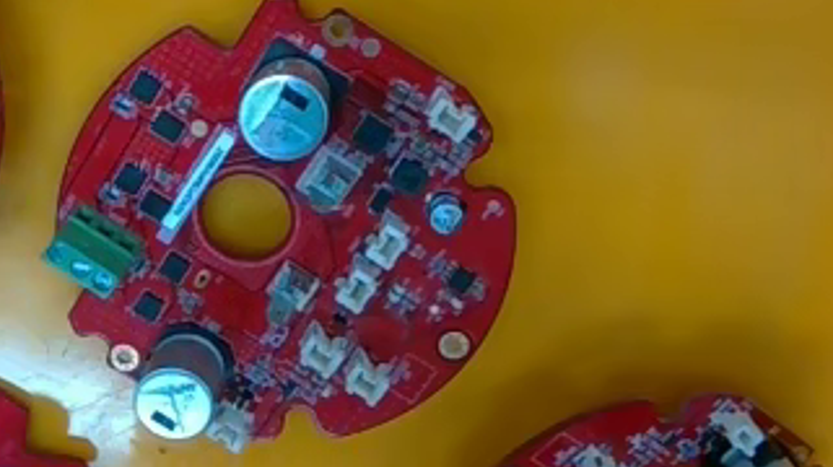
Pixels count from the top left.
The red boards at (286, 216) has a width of 9 cm.
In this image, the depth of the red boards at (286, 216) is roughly 21 cm.
